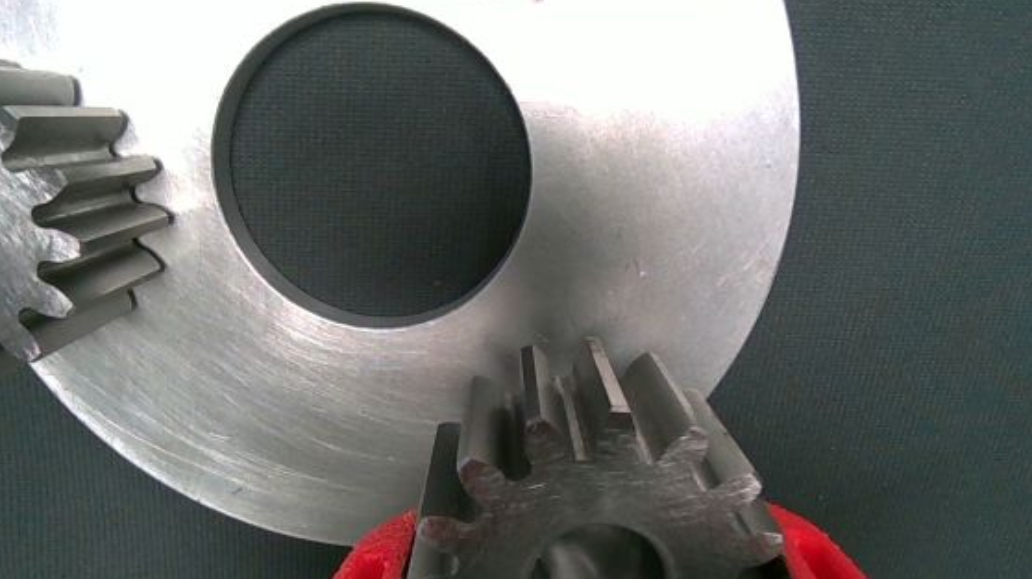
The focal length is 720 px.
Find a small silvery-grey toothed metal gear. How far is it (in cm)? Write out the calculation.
Pixel: (566, 522)
Edge pixels: (423, 505), (753, 569)
Size in the image = sqrt((753 - 423)^2 + (569 - 505)^2) = 336 px
Actual size ≈ 3.7 cm
Distance from the camera = focal length * actual size / size in the image = 720 * 3.7 / 336 = 7.9 cm
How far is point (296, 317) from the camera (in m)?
0.118
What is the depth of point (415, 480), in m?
0.127
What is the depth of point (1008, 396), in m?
0.136
